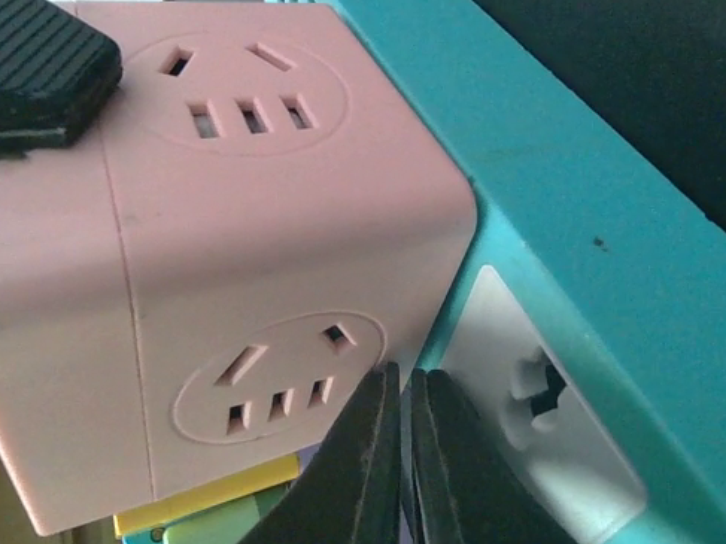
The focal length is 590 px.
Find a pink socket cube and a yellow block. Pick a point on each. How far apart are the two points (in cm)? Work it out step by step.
Pink socket cube: at (170, 294), depth ≈ 6.1 cm
Yellow block: at (187, 505), depth ≈ 18.5 cm
Difference across the image ≈ 9.9 cm
Depth difference = 18.5 − 6.1 = 12.4 cm
Straight-line distance = √(difference across the image² + depth difference²) = √(9.9² + 12.4²) = 15.9 cm
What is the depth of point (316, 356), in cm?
8.4
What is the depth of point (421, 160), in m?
0.079
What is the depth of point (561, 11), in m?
0.101
